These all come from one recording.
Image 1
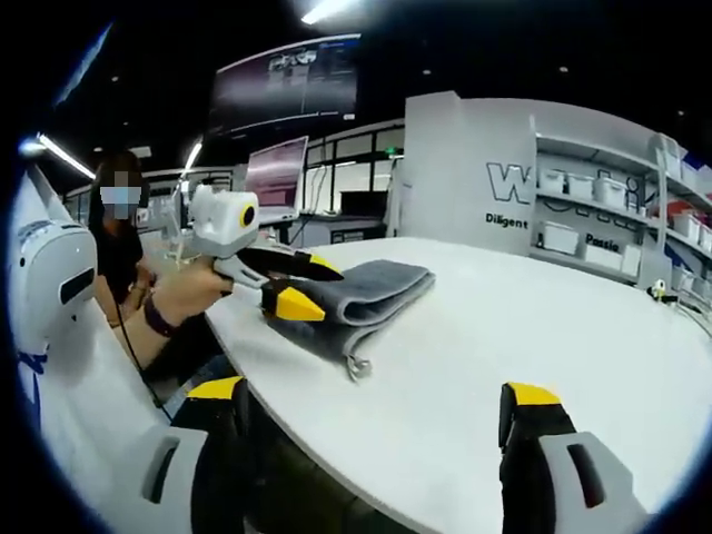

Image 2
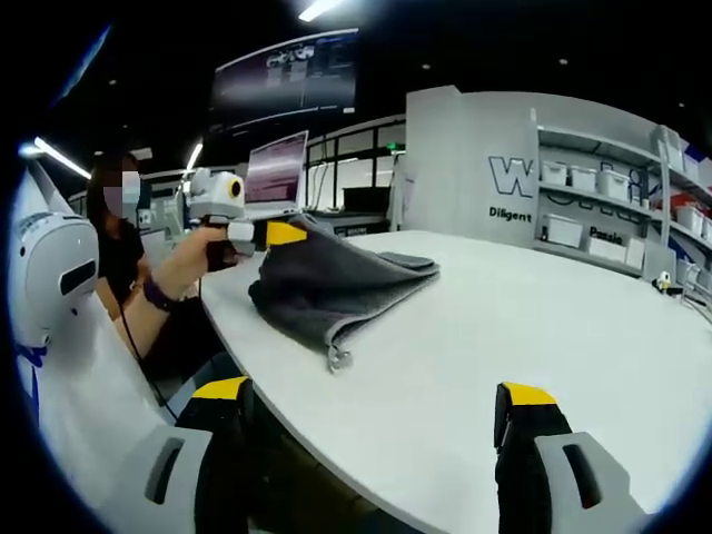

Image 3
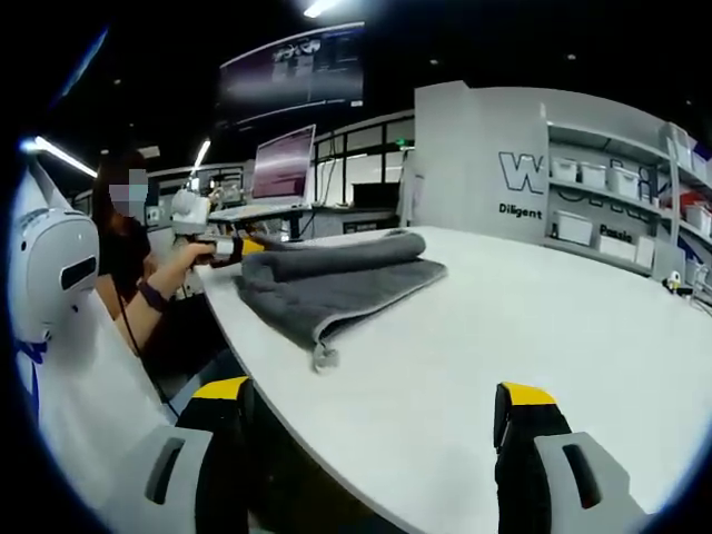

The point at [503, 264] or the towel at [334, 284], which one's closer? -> the towel at [334, 284]
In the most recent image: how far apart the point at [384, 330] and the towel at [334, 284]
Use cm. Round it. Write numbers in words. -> fourteen centimetres
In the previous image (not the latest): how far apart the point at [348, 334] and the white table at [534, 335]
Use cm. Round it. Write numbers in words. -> twenty-five centimetres
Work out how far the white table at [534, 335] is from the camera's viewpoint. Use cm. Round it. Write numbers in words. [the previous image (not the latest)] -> twenty-six centimetres
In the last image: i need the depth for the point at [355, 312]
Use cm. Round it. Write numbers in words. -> twenty-eight centimetres
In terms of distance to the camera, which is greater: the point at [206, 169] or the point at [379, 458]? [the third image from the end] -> the point at [206, 169]
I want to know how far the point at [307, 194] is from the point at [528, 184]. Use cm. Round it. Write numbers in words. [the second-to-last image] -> four hundred eighty centimetres
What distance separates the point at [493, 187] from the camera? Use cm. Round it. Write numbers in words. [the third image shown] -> two hundred forty centimetres
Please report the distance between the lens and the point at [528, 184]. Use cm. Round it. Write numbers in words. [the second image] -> two hundred ten centimetres
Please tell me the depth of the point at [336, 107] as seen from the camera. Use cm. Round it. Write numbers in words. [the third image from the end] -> fifty-six centimetres
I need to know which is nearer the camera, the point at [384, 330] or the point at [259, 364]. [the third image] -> the point at [259, 364]
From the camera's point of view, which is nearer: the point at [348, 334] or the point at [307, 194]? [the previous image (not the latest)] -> the point at [348, 334]
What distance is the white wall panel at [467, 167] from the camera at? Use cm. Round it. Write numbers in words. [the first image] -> two hundred fifty-two centimetres
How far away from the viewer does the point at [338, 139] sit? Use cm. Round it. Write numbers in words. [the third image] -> four hundred sixty-one centimetres
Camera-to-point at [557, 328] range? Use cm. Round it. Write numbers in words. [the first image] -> thirty centimetres
